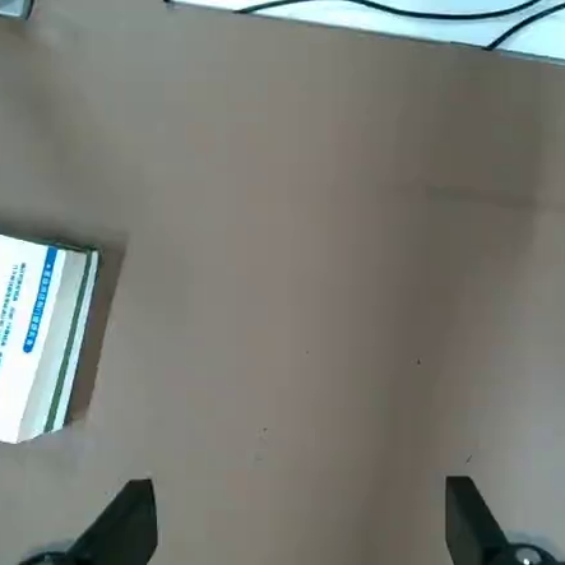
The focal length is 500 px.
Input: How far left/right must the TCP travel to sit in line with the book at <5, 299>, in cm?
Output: I need to move sideways to line up with the book at <5, 299>, and the move is 26.8 cm to the left.
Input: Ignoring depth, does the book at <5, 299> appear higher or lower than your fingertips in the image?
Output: The book at <5, 299> is higher in the image.
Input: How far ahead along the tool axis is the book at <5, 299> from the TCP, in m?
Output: Depth-wise, along the approach, the book at <5, 299> lies in front of the fingers by 0.263 m.
